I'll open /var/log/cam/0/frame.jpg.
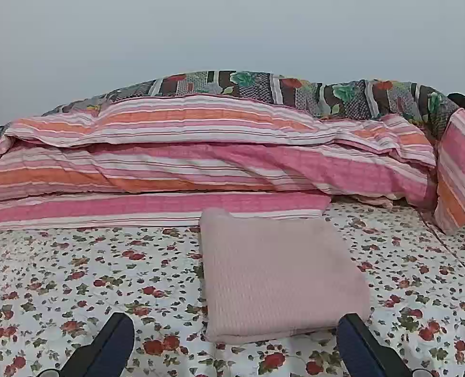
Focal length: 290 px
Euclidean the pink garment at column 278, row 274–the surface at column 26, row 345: 33 cm
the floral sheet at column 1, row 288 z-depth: 33 cm
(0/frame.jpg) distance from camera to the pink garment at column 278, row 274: 34 cm
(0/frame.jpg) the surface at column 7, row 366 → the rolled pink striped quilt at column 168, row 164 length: 47 cm
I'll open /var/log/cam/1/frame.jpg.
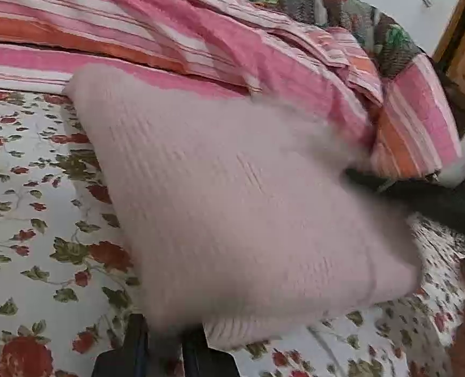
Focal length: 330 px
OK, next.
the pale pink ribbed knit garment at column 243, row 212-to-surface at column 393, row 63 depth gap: 48 cm
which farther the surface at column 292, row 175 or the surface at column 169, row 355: The surface at column 292, row 175
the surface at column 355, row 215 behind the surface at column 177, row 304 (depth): 9 cm
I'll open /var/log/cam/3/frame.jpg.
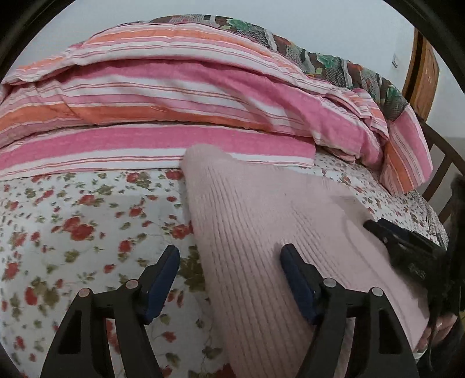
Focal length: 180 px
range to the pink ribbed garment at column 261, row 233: 12 cm
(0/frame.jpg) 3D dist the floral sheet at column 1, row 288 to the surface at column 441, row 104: 101 cm
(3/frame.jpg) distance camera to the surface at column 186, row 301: 11 cm
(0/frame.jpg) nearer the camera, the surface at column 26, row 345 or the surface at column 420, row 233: The surface at column 26, row 345
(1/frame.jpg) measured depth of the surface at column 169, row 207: 13 cm
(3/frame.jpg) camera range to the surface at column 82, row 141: 20 cm
